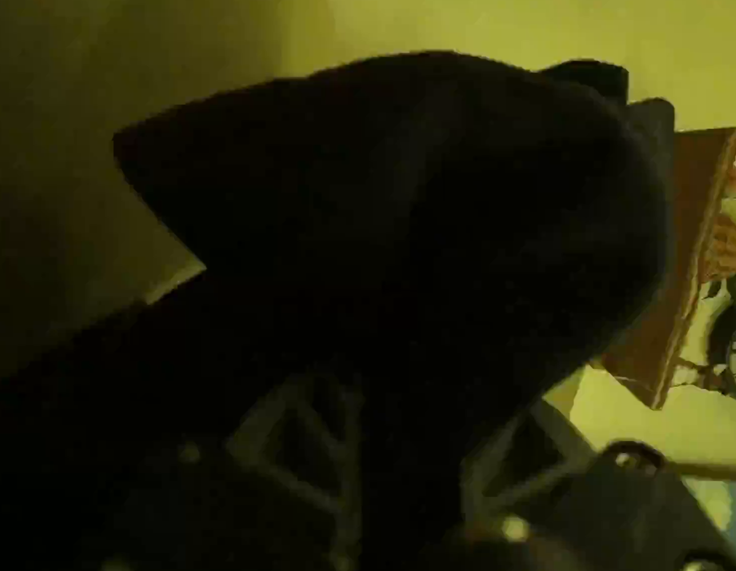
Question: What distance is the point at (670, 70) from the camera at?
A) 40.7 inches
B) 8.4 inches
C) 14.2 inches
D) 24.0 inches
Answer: A) 40.7 inches

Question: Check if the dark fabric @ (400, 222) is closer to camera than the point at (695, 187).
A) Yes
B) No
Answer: A) Yes

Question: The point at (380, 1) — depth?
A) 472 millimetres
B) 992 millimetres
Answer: B) 992 millimetres

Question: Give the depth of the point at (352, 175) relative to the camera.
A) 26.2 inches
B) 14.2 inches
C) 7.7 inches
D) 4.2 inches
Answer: D) 4.2 inches

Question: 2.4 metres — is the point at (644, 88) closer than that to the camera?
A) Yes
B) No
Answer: A) Yes

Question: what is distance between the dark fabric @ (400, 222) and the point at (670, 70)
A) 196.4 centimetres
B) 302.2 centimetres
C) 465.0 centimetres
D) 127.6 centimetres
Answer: D) 127.6 centimetres

